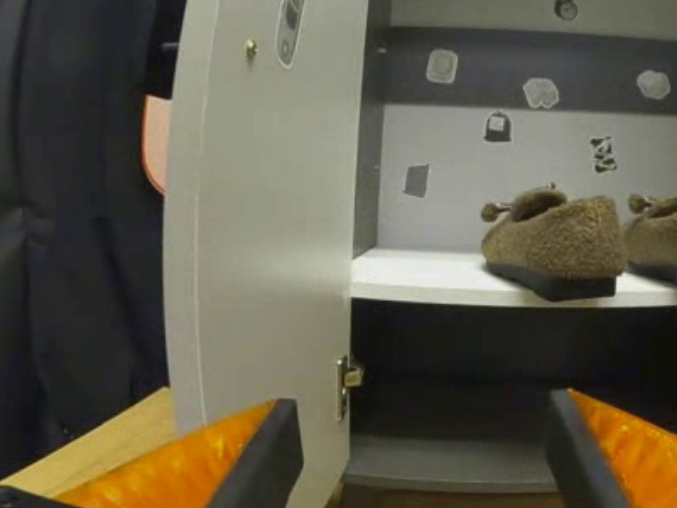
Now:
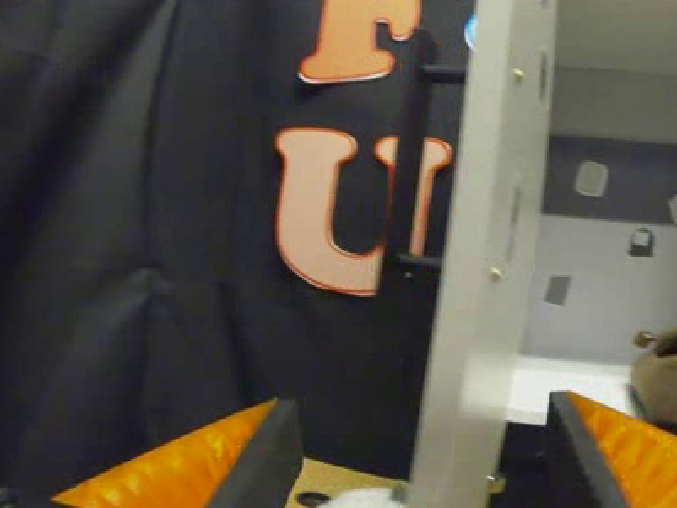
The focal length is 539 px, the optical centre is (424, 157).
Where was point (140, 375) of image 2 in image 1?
[29, 322]
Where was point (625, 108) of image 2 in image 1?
[470, 0]
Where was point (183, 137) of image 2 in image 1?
[49, 73]
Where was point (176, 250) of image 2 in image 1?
[49, 188]
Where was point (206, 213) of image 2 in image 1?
[76, 148]
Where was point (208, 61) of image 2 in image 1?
out of view
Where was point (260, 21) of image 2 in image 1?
out of view
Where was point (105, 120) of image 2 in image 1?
out of view
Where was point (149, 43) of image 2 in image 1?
out of view
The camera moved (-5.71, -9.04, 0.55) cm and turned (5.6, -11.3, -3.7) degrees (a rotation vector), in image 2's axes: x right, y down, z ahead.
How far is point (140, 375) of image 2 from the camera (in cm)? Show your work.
In image 1: (29, 322)
Lens distortion: too large to triangulate
Estimated depth ≈ 87.5 cm
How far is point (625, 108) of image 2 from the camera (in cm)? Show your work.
In image 1: (470, 0)
Lens distortion: too large to triangulate
Estimated depth ≈ 69.2 cm
